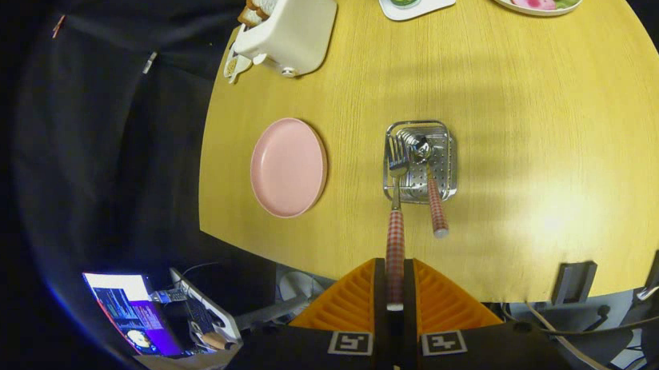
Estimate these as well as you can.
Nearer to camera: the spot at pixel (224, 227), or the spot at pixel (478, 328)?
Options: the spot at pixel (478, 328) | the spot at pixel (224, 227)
the spot at pixel (478, 328)
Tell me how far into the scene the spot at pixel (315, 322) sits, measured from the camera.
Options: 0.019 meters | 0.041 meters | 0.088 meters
0.088 meters
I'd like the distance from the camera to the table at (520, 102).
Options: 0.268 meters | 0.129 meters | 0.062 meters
0.268 meters
